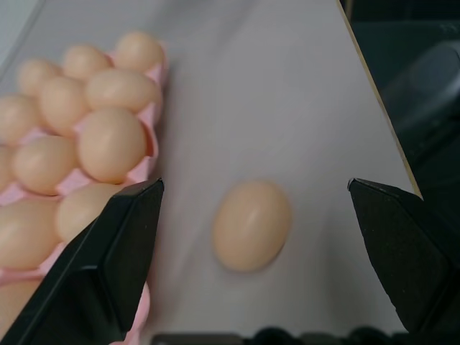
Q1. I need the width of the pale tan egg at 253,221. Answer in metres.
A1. 0.035 m

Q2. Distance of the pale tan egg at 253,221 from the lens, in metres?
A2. 0.126 m

